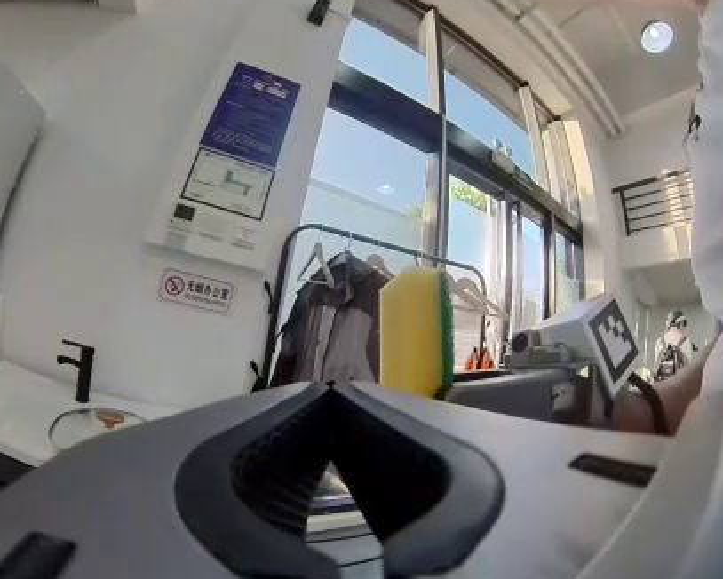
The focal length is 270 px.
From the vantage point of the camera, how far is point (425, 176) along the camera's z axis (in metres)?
1.872

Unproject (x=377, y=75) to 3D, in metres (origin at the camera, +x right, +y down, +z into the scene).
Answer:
(0.175, -1.729, 1.769)

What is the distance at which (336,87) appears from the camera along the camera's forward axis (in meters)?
1.414

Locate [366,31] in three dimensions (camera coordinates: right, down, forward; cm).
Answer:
(11.9, -234.2, 178.2)

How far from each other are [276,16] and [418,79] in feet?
5.089

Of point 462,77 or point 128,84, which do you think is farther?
point 462,77

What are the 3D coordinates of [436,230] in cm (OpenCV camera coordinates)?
(50.7, -39.0, 175.3)

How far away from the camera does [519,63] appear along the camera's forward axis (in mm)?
2709

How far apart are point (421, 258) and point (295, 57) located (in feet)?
3.906

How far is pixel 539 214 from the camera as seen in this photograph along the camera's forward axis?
101.66 inches

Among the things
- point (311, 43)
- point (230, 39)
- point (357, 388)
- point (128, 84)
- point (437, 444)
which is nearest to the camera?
point (437, 444)

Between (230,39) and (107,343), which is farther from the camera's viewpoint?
(230,39)

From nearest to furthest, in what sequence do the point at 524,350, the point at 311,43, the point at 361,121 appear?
1. the point at 524,350
2. the point at 311,43
3. the point at 361,121

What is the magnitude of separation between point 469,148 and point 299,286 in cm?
186.2

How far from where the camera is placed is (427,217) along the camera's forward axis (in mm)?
1818

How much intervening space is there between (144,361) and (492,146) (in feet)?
9.384

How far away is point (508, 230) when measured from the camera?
2.248 metres

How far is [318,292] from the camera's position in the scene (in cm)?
108.0

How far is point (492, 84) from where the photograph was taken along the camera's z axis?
9.104 ft

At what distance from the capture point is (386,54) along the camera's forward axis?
185.8 cm

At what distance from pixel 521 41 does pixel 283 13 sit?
3457 mm

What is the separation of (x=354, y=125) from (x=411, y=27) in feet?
6.266

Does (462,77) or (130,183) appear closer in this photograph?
(130,183)
